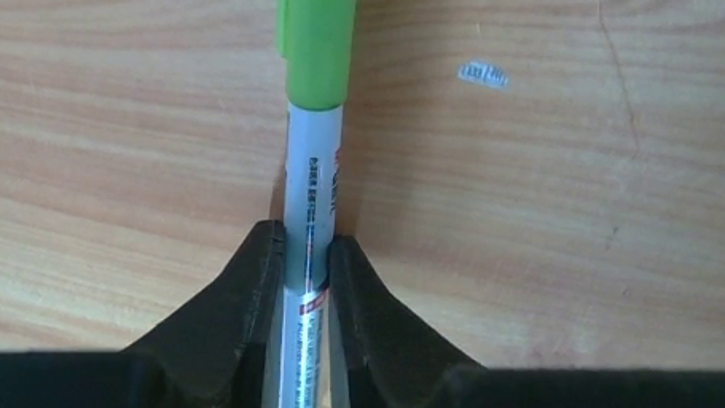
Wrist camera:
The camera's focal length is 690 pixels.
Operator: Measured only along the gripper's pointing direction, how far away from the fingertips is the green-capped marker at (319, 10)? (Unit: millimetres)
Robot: 14 millimetres.
